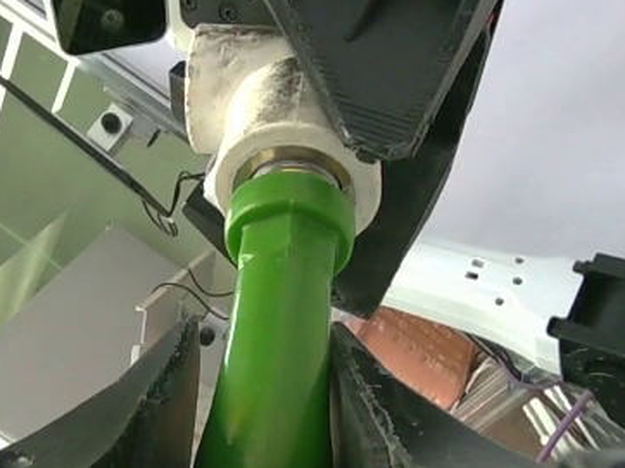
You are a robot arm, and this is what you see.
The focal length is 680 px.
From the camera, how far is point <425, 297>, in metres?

approximately 0.484 metres

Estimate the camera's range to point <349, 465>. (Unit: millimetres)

approximately 93 millimetres

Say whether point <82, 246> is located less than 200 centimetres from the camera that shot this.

no

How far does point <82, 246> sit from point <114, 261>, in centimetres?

approximately 58.0 centimetres

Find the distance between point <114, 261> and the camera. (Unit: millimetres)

approximately 2664 millimetres

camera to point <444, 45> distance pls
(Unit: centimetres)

approximately 15.0 centimetres

